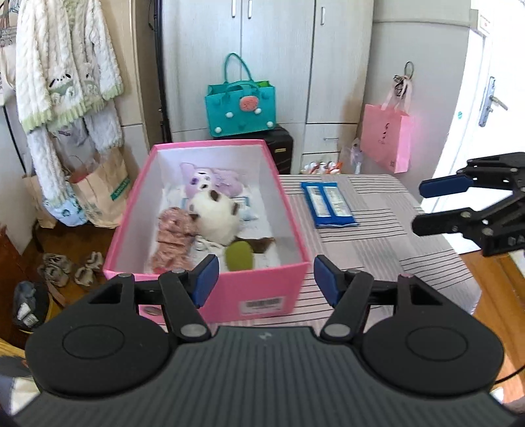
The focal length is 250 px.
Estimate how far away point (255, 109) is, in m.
0.98
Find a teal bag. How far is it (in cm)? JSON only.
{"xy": [239, 107], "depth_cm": 95.4}
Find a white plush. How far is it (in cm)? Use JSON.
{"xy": [217, 220], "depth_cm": 34.2}
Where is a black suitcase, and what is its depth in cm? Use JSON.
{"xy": [279, 141], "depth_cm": 105.7}
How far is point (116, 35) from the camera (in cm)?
81.8
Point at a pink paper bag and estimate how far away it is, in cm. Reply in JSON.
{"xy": [387, 126], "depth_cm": 97.6}
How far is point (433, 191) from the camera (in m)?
0.19
